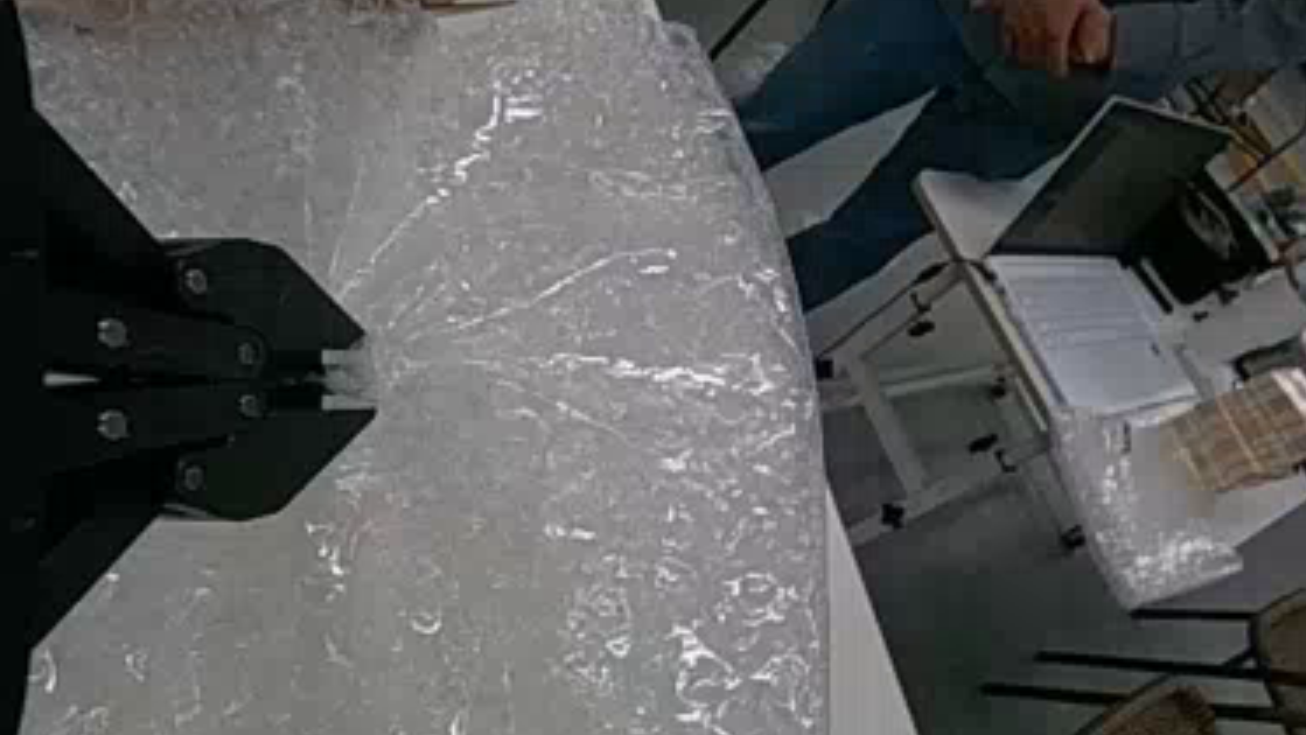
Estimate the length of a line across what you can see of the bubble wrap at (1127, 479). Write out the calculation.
Real span ≈ 20.9 cm
Endpoints: (1096, 417), (1182, 589)
Span in pixels = √((1182 − 1096)² + (589 − 417)²) = 192 px
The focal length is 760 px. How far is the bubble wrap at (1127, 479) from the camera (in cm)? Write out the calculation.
Distance from the camera = focal length × real span ÷ span in pixels = 760 × 20.9 ÷ 192 = 82.7 cm
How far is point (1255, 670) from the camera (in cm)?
140.7
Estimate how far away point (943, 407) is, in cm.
196.3
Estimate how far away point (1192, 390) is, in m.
1.100
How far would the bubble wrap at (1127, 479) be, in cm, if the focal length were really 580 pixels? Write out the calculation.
Distance from the camera = focal length × real span ÷ span in pixels = 580 × 20.9 ÷ 192 = 63.1 cm
